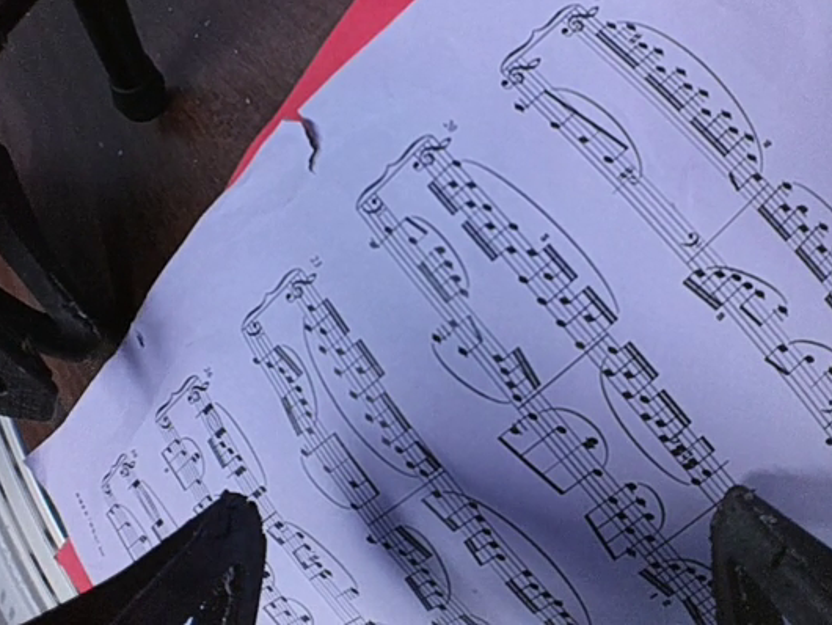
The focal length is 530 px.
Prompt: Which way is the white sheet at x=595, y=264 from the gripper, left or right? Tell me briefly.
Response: Going by the photo, right.

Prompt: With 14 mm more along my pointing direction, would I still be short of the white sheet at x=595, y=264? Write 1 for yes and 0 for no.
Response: 1

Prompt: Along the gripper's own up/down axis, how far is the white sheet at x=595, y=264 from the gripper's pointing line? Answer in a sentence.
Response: Go 40 mm up.

